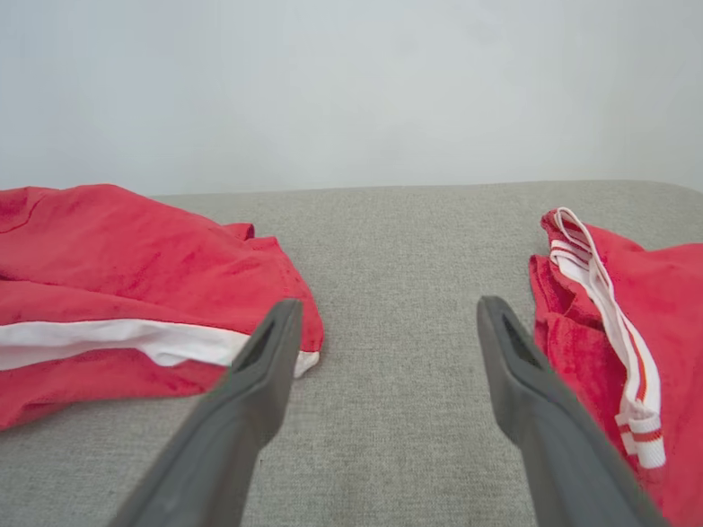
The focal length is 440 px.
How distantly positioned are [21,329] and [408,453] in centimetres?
19.0

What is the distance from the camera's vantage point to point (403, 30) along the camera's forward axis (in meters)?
0.516

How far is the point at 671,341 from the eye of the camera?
0.631 feet

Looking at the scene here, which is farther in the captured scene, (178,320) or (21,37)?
(21,37)

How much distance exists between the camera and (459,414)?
203mm

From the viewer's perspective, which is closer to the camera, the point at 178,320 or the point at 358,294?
the point at 178,320

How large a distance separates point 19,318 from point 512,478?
23.6 cm

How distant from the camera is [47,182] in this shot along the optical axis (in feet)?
2.177

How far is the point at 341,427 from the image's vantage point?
20.5 centimetres

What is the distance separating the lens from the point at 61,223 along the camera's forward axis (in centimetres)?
30.0

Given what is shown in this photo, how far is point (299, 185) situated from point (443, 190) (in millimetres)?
266

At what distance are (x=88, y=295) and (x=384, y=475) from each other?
6.42 inches

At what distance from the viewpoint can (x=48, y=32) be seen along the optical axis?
0.554 m

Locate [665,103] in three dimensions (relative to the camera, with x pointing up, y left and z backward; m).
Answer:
(0.208, -0.407, -0.527)

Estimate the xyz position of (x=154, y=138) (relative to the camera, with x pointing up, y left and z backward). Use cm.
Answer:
(16.5, 25.8, -61.5)

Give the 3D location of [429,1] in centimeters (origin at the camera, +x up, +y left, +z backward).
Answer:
(30.0, -8.9, -49.6)

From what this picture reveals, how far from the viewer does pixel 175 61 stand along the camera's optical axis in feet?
1.834

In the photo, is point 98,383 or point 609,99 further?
point 609,99

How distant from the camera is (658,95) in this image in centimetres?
52.2

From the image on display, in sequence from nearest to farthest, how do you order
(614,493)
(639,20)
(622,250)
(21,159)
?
(614,493) < (622,250) < (639,20) < (21,159)

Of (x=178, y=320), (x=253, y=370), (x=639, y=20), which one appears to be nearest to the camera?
(x=253, y=370)

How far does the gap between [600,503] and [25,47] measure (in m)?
0.726

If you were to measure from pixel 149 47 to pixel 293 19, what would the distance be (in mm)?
178
